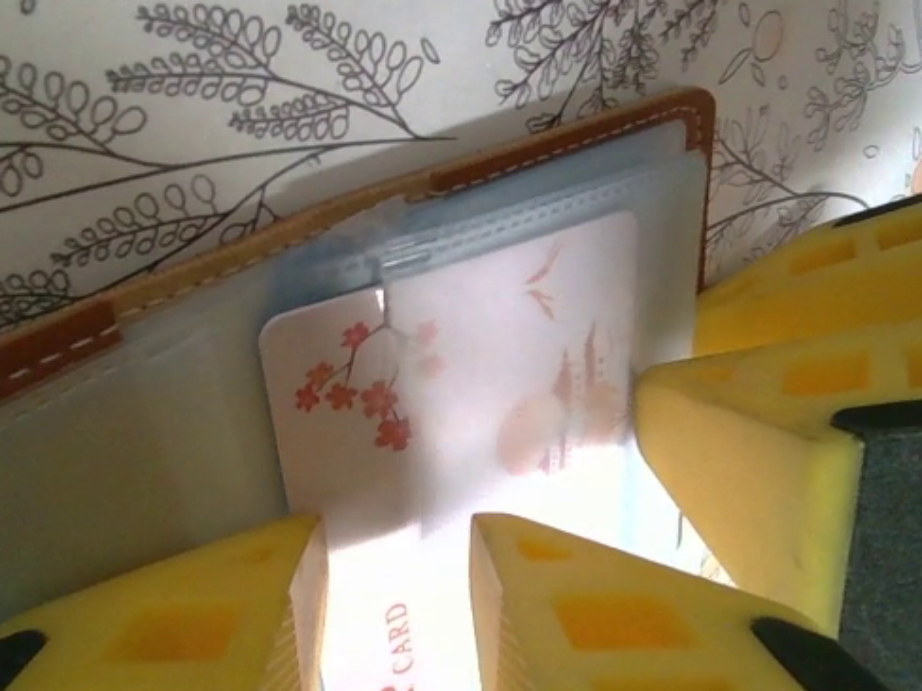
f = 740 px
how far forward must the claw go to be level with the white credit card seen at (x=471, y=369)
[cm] 1.2 centimeters
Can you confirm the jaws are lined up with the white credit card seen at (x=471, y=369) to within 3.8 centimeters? yes
